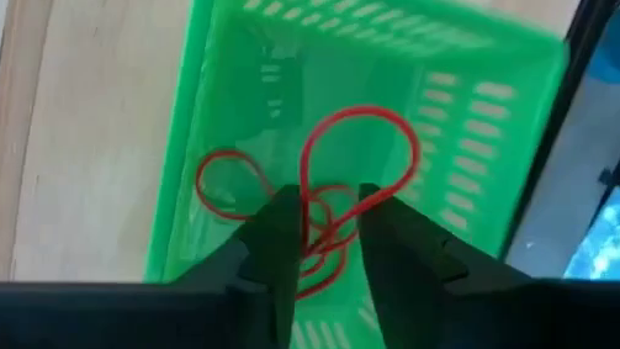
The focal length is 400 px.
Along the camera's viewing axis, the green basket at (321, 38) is sixteen centimetres out.
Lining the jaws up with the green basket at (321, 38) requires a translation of zero centimetres left and four centimetres up.
